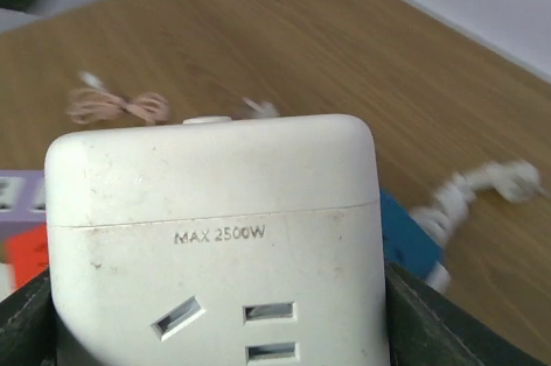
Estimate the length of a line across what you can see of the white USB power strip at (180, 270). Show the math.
Physical size ≈ 5.4 cm
Endpoints: (51, 277), (382, 261)
Apparent size = √((382 − 51)² + (277 − 261)²) = 331 px
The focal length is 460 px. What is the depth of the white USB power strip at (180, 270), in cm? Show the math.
Depth = focal length × physical size ÷ apparent size = 460 × 5.4 ÷ 331 = 7.5 cm
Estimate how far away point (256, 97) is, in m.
0.470
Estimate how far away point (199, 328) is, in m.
0.070
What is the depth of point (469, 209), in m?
0.365
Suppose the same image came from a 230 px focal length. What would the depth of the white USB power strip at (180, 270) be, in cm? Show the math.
Depth = focal length × physical size ÷ apparent size = 230 × 5.4 ÷ 331 = 3.8 cm
